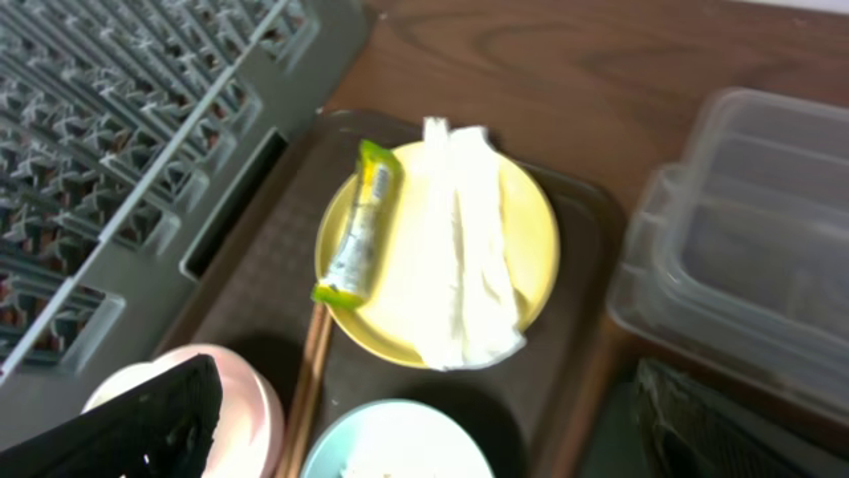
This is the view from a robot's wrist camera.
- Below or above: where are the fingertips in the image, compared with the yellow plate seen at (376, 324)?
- Below.
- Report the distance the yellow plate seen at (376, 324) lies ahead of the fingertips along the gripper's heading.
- Approx. 20.3 cm.
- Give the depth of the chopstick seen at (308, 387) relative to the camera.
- Approx. 32.2 cm.
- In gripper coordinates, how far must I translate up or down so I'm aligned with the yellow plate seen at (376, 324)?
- 12.8 cm down.
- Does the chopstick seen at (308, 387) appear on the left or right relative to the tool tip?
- Left.
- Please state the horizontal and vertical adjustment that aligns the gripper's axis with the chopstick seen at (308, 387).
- 8.5 cm left; 16.5 cm down.
